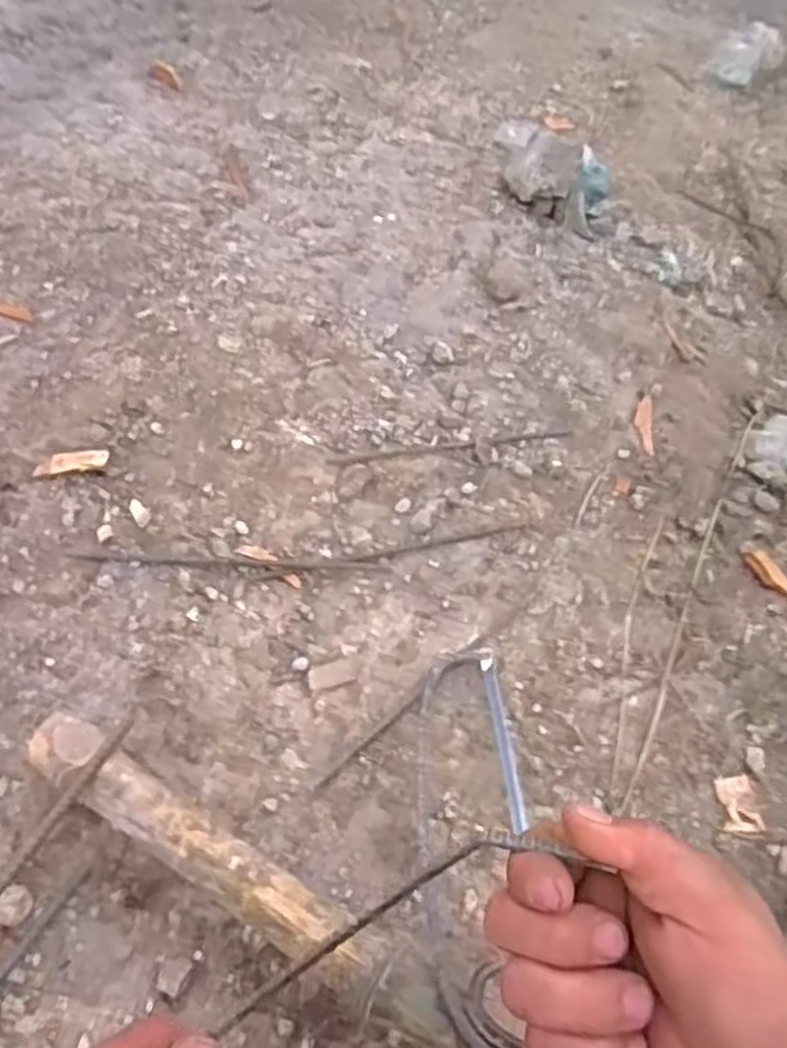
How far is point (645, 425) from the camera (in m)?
1.057
